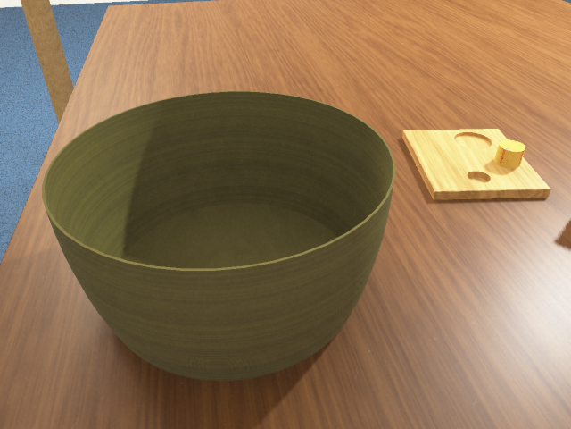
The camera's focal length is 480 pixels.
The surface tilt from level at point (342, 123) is 89 deg.
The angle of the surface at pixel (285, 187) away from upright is 13 deg.
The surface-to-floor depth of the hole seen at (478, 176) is 6 mm.
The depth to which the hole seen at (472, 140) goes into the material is 4 mm.
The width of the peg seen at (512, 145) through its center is 24 mm.
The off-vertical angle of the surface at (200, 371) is 15 deg.
